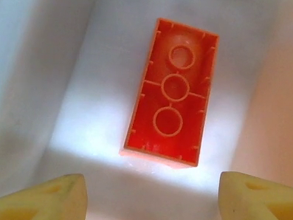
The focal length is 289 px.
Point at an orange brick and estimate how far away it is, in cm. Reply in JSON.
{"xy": [169, 94], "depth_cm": 13.0}
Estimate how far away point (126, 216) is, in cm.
15.5
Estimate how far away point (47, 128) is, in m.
0.141
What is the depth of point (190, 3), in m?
0.159
